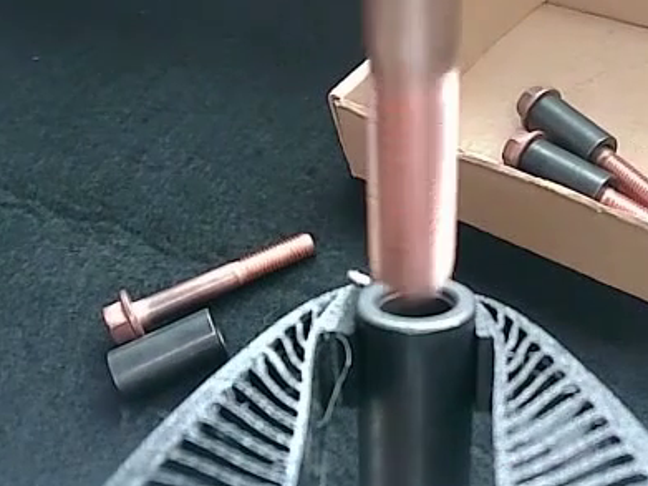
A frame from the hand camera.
Prompt: If the gripper were lined up over the black sleeve @ (411, 407) but meant to reach the loose sleeve @ (168, 352), which way should it shift in the image, left or right?
Response: left

Prompt: Suppose the loose bolt @ (212, 282) moved straight down the image without any sideways drift. Would it end up in the left half of the frame?
Response: yes

Prompt: Would the black sleeve @ (411, 407) take up more of the picture if it were relocated to the loose bolt @ (212, 282)'s position?
Response: no

Prompt: To widen the gap between the black sleeve @ (411, 407) and the loose bolt @ (212, 282) by moving only the loose bolt @ (212, 282), should it be shoved left or right in the image?
Response: left

